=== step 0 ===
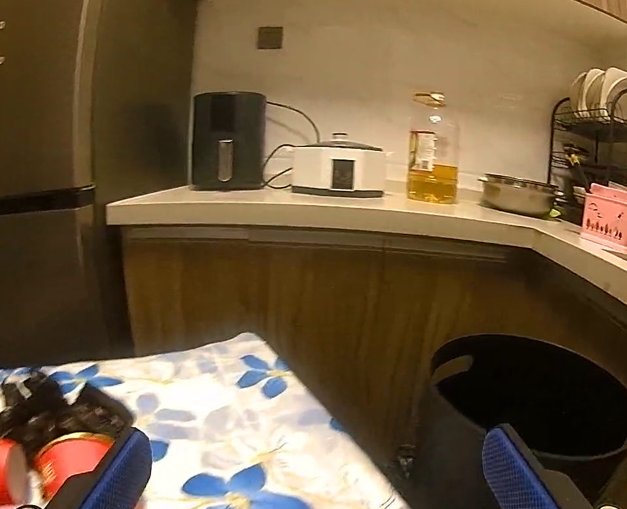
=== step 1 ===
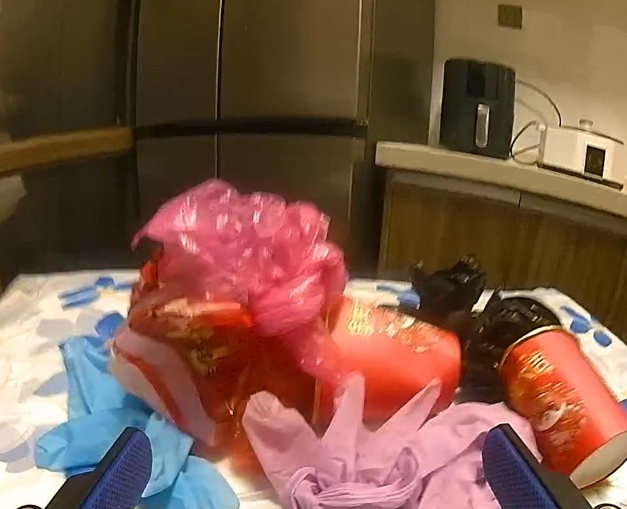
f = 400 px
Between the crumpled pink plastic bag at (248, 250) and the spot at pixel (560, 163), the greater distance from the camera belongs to the spot at pixel (560, 163).
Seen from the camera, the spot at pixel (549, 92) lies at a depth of 113.1 cm.
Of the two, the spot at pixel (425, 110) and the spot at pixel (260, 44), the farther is the spot at pixel (425, 110).
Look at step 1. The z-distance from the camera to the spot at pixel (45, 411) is 20.6 cm.
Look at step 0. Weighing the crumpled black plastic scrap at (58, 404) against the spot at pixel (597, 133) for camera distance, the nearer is the crumpled black plastic scrap at (58, 404).
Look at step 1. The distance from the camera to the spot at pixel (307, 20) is 78.3 cm.
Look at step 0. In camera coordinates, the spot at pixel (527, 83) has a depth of 125.8 cm.
